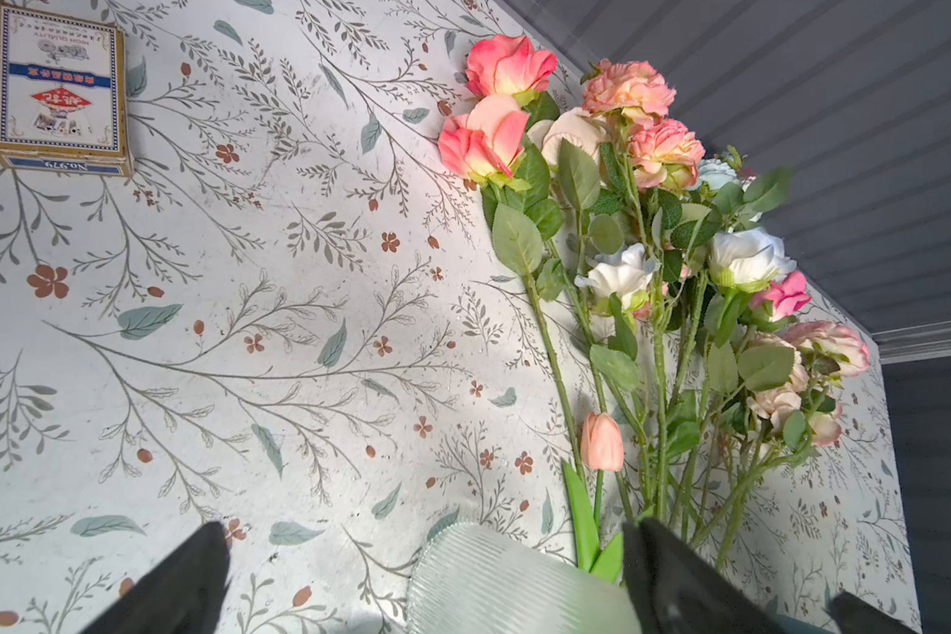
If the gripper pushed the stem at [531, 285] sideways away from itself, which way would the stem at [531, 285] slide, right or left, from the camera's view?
Right.

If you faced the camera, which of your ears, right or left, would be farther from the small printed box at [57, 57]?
Left.

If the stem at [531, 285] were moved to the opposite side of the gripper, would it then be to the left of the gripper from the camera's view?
Yes.

